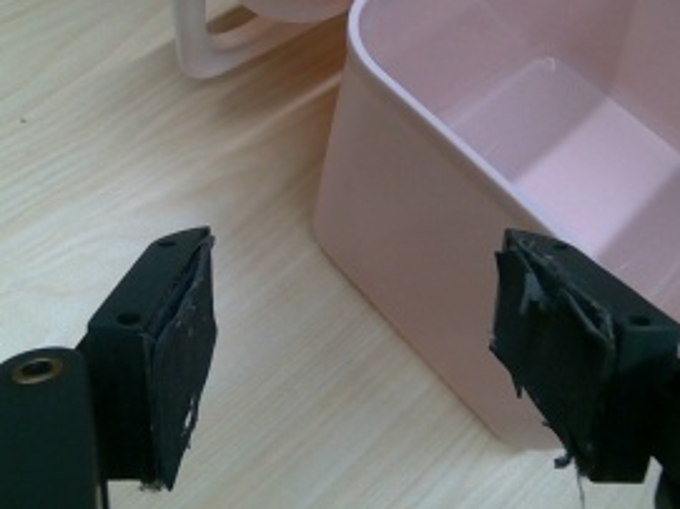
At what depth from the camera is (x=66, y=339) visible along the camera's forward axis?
0.744ft

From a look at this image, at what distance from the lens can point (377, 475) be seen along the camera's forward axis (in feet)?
0.74

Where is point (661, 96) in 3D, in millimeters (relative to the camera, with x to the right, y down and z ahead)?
(180, -89, 312)

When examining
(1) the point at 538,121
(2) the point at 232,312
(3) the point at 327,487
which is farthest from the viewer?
(1) the point at 538,121

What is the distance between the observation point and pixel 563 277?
86mm

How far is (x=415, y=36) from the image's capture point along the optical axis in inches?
8.16

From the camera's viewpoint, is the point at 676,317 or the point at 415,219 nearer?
the point at 415,219

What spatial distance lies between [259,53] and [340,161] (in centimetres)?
13.5

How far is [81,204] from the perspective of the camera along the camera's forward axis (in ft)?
0.83

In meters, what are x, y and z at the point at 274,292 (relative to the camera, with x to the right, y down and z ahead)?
(-0.030, 0.017, 0.251)

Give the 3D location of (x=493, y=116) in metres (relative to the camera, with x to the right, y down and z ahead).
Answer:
(0.087, -0.079, 0.314)

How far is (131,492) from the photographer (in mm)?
208

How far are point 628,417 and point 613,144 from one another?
284 mm

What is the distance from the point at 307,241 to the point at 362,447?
0.318ft

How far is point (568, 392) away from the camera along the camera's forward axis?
83mm

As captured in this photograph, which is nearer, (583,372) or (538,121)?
(583,372)

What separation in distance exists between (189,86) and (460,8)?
15.0 centimetres

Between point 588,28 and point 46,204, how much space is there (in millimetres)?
306

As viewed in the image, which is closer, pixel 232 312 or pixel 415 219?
pixel 415 219

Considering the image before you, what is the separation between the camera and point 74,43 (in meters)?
0.29

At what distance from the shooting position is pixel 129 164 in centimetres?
26.6

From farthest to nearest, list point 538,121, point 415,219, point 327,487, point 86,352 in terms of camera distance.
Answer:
1. point 538,121
2. point 327,487
3. point 415,219
4. point 86,352

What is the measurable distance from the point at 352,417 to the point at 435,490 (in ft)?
0.14
